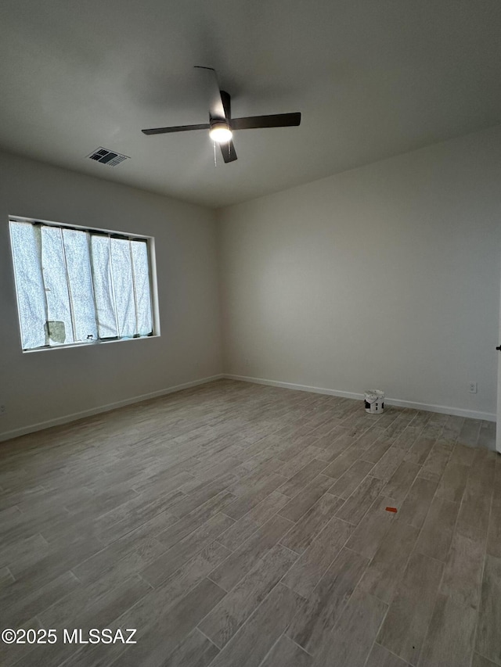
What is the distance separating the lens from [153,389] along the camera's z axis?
4648 millimetres

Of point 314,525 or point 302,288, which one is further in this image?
point 302,288

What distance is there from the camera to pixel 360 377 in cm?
409

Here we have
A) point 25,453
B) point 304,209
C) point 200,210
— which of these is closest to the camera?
point 25,453

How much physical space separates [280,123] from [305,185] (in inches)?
88.6

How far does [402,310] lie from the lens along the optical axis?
3678 mm

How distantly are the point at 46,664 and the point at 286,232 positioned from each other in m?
4.69

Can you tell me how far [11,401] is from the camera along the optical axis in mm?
3283

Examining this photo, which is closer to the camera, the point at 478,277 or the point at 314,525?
the point at 314,525

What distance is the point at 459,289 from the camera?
329 centimetres

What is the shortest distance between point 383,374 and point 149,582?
132 inches

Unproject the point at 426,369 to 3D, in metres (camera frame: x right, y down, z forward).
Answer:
(2.08, 0.43, 3.56)

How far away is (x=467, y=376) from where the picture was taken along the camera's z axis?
3307 mm

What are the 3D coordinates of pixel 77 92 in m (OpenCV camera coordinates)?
(-1.35, -1.88, 2.35)

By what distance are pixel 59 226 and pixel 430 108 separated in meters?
4.11

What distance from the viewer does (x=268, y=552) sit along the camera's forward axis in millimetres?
1645

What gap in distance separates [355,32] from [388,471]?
3.06 m

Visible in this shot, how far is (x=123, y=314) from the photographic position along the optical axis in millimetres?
4352

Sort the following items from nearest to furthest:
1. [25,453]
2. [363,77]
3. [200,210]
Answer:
[363,77] < [25,453] < [200,210]

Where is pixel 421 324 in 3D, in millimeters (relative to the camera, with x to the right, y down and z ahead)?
(2019, -111, 3559)

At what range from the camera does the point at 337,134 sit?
305 centimetres

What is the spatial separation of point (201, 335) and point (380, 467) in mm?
3667

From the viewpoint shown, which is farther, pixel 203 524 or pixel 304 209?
pixel 304 209
